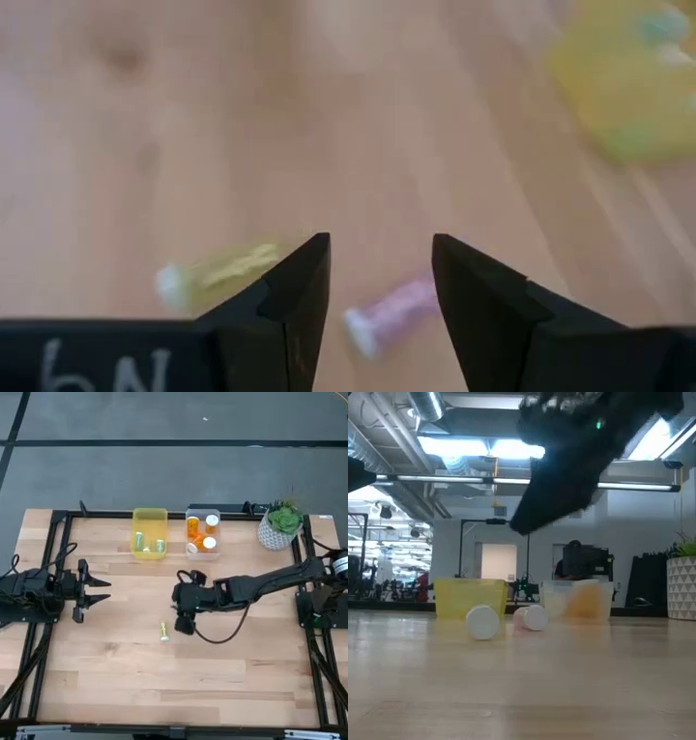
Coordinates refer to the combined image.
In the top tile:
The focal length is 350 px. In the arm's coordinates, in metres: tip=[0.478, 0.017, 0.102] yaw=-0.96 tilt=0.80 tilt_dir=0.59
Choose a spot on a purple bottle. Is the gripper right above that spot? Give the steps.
Purple bottle: at (392, 314)
Where the gripper would land: (362, 306)
Gap right in the picture ~ 0.015 m
Gap up in the picture ~ -0.006 m
Picture right, in the arm's axes = (cos(yaw), sin(yaw)) = (cos(-0.96), sin(-0.96)) = (0.574, -0.819)
Picture up, in the arm's axes = (-sin(yaw), cos(yaw)) = (0.819, 0.574)
Move = gap right * picture right + gap up * picture up = 0.015 * (0.574, -0.819) + (-0.006) * (0.819, 0.574) = (0.004, -0.016) m
New position = tip + move = (0.478, 0.017) + (0.004, -0.016) = (0.482, 0.001) m
Length of the move = sqrt(0.004**2 + (-0.016)**2) = 0.016 m
Lined up (within 0.02 m)? 0.016 < 0.02, so yes
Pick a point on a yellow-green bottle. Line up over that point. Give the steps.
Yellow-green bottle: at (217, 271)
Where the gripper would land: (362, 306)
Gap right in the picture ~ -0.086 m
Gap up in the picture ~ 0.019 m
Picture right, in the arm's axes = (cos(yaw), sin(yaw)) = (cos(-0.96), sin(-0.96)) = (0.574, -0.819)
Picture up, in the arm's axes = (-sin(yaw), cos(yaw)) = (0.819, 0.574)
Move = gap right * picture right + gap up * picture up = -0.086 * (0.574, -0.819) + 0.019 * (0.819, 0.574) = (-0.034, 0.081) m
New position = tip + move = (0.478, 0.017) + (-0.034, 0.081) = (0.444, 0.098) m
Length of the move = sqrt((-0.034)**2 + 0.081**2) = 0.088 m
Lined up already (within 0.02 m)? 0.088 >= 0.02, so no
